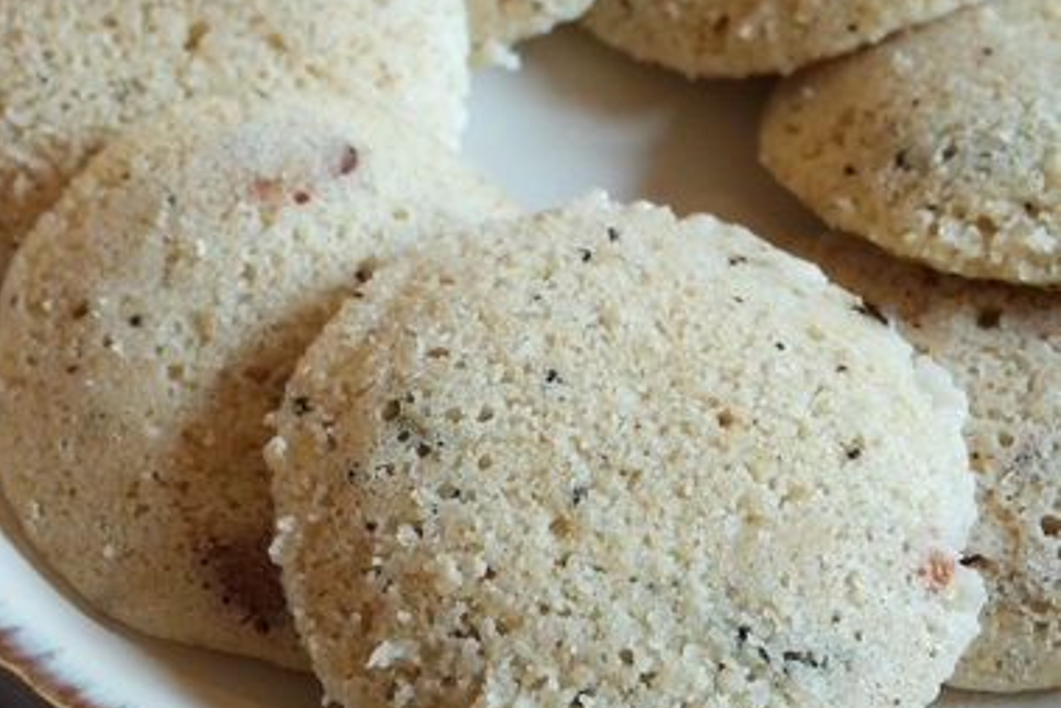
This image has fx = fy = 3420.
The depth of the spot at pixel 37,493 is 0.397 m.
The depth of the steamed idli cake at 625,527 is 0.368 m.
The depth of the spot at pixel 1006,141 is 0.400 m.
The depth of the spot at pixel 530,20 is 0.434 m.
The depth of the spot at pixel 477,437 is 0.375 m.
